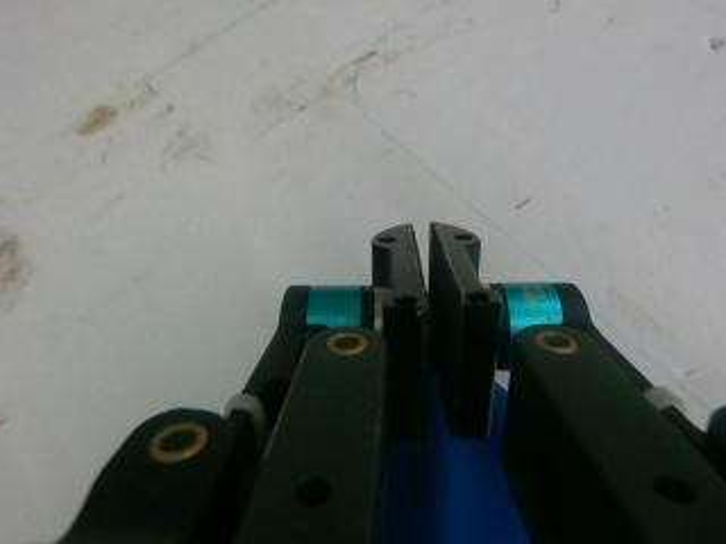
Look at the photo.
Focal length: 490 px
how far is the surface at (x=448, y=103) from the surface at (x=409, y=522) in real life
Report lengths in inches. 5.4 inches
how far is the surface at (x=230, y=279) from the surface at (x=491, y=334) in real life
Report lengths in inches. 3.7 inches
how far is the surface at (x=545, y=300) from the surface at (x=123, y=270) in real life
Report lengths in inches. 5.2 inches
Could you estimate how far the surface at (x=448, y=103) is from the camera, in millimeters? 176 millimeters
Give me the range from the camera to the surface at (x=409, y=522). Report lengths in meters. 0.098 meters
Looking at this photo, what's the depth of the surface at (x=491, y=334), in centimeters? 8.4 centimeters
